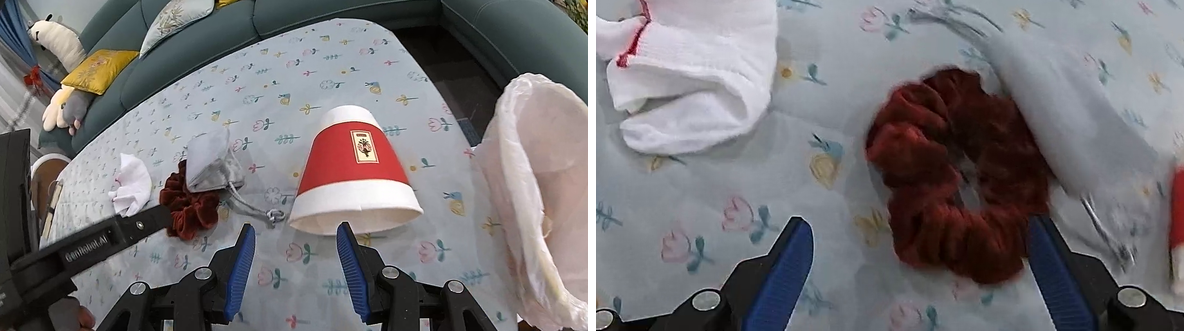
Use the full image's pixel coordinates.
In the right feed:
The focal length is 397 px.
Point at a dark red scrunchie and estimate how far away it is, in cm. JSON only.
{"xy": [958, 174], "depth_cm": 14.7}
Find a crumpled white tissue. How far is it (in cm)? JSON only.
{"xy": [694, 45], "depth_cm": 14.1}
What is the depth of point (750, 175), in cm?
14.8
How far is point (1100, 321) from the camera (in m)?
0.069
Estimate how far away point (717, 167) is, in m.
0.146
